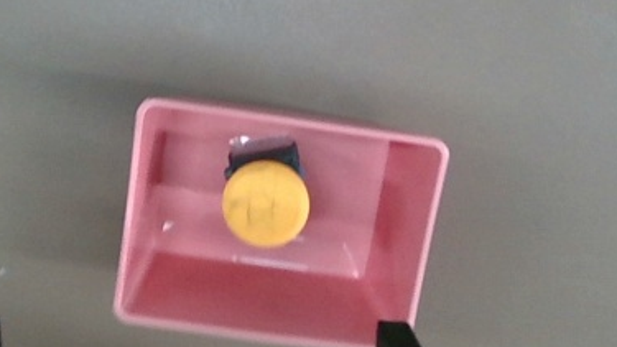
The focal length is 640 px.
> Find the true width of the yellow button at (267, 196).
3.8 cm
> Please tell me the depth of the pink bin at (318, 291) as seen from the camera.
35.4 cm
> Please give distance of the pink bin at (318, 291) from the yellow button at (267, 196).
10.4 cm
